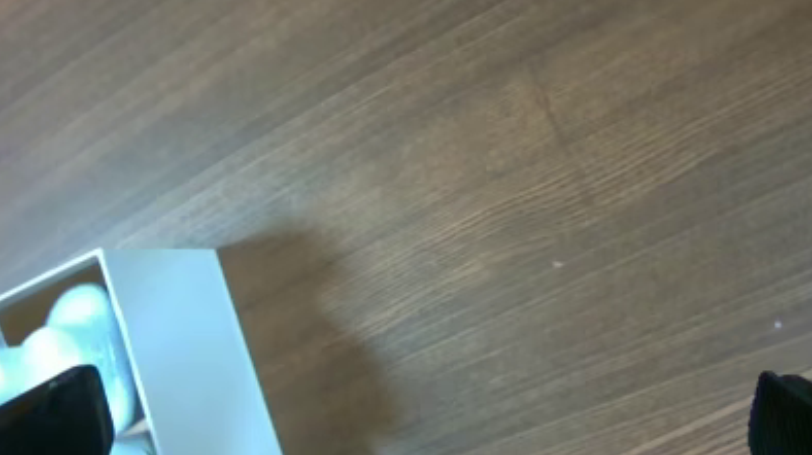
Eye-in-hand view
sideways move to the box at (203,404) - 13.8 cm left
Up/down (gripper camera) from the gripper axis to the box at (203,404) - Down
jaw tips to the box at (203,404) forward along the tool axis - 20.9 cm
